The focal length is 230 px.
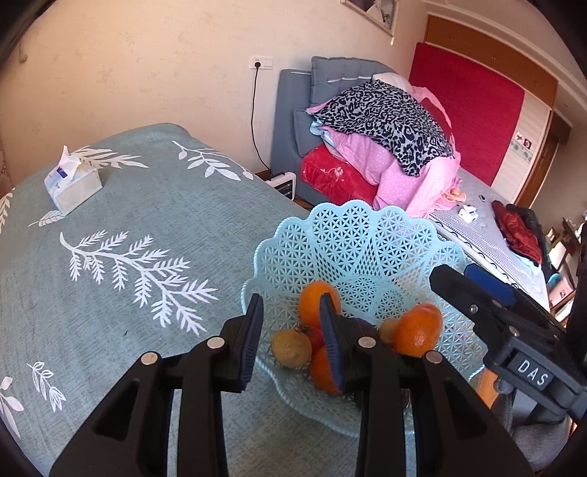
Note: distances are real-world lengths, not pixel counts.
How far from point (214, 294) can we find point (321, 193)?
130.1 centimetres

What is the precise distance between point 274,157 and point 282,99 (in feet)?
1.497

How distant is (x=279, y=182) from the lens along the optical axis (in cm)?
135.6

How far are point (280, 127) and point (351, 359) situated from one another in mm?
1609

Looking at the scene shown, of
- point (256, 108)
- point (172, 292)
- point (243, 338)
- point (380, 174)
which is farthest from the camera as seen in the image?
point (256, 108)

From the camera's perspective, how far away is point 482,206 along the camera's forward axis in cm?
126.1

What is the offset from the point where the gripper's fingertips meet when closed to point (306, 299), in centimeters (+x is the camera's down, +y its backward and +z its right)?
(1.1, -4.7, 1.3)

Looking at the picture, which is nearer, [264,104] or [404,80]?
[264,104]

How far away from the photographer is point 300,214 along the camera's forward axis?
0.294 m

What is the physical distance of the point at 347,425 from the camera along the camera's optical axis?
9.4 cm

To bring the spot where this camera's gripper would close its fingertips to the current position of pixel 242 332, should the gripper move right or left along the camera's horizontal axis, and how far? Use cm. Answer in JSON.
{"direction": "left", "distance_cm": 1.9}

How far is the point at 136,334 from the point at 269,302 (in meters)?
0.128

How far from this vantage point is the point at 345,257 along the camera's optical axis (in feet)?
0.777

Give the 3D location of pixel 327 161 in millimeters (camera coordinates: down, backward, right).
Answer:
(-502, -1337, 228)

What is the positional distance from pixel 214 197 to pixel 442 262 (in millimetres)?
293

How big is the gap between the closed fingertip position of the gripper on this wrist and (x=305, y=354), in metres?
0.039

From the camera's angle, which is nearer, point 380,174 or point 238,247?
point 238,247

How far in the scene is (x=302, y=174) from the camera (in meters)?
1.443

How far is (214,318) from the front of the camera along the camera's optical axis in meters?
0.186

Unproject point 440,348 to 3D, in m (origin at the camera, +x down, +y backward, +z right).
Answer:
(0.096, -0.155, 0.136)

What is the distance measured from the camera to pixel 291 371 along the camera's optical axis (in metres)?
0.133

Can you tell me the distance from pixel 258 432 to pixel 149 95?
1272 millimetres

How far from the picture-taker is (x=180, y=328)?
172mm

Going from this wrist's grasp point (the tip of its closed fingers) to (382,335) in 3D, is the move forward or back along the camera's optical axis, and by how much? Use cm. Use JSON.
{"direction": "forward", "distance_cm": 3.1}

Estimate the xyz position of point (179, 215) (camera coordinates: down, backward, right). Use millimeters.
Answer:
(-34, -267, -143)

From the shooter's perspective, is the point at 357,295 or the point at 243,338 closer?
the point at 243,338

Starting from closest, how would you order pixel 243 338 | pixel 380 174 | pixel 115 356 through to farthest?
1. pixel 243 338
2. pixel 115 356
3. pixel 380 174
